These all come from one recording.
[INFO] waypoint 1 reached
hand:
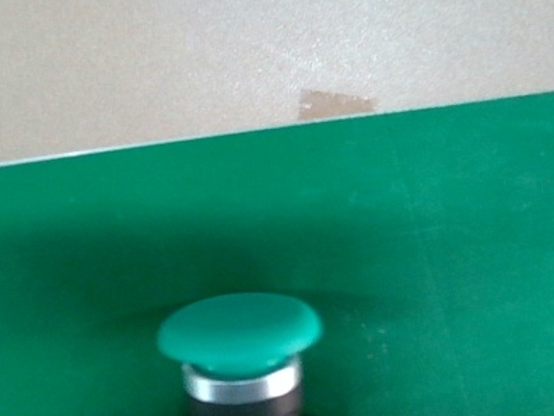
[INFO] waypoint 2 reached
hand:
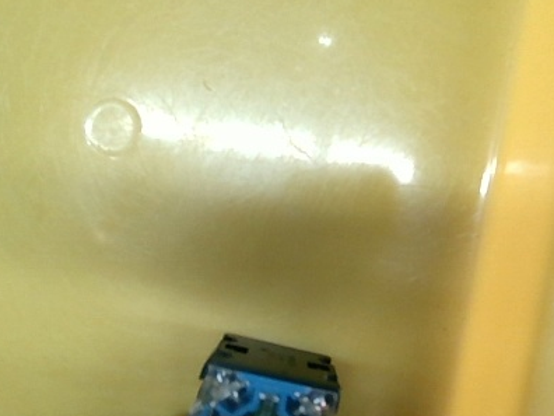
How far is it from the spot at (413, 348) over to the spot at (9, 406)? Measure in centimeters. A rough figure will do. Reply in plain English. Close to 12 cm.
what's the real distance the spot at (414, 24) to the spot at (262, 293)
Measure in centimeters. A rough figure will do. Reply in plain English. Somewhere around 9 cm.
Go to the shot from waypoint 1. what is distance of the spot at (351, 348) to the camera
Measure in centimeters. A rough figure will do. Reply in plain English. Somewhere near 15 cm.
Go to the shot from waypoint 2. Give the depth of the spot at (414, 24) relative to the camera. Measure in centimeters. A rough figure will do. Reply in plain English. Roughly 15 cm.
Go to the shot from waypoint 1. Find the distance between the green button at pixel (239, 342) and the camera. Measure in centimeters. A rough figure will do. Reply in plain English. I'd say 13 cm.
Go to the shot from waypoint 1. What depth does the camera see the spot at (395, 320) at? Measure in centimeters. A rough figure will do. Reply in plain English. Its depth is about 15 cm.
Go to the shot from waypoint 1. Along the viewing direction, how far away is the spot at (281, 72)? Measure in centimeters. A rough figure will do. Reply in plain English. That's 21 cm.
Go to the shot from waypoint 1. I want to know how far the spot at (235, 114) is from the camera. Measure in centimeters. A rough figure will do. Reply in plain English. I'd say 21 cm.
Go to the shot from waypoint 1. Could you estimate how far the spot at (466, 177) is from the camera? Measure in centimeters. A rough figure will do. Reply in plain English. About 14 cm.
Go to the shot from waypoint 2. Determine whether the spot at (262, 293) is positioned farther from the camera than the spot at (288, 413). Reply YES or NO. YES
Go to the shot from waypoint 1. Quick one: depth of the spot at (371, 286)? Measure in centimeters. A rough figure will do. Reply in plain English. 15 cm, roughly.
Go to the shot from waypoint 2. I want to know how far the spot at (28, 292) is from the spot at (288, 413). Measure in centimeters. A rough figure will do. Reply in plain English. Straight line: 9 cm.
